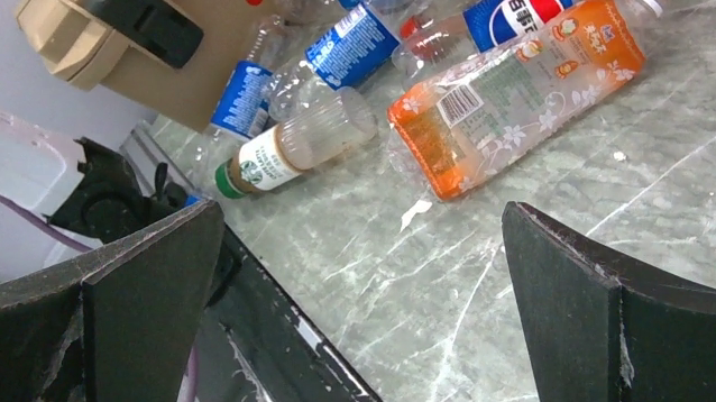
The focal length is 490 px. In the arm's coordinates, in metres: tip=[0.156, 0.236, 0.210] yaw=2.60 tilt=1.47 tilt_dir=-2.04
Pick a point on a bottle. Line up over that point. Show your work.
Bottle: at (331, 127)
Going straight down, the gripper lands at: (566, 335)
Offset right in the image ≈ -0.152 m
Offset up in the image ≈ 0.183 m
Image right, in the arm's axes = (cos(yaw), sin(yaw)) = (cos(2.60), sin(2.60)) = (-0.857, 0.516)
Image up, in the arm's axes = (-sin(yaw), cos(yaw)) = (-0.516, -0.857)
Move = offset right × image right + offset up × image up = -0.152 × (-0.857, 0.516) + 0.183 × (-0.516, -0.857) = (0.036, -0.235) m
Goal = tip + move = (0.156, 0.236) + (0.036, -0.235) = (0.192, 0.001) m
Length of the move = √(0.036² + (-0.235)²) = 0.238 m
Lined up to begin with (within 0.02 m)? 0.238 ≥ 0.02, so no
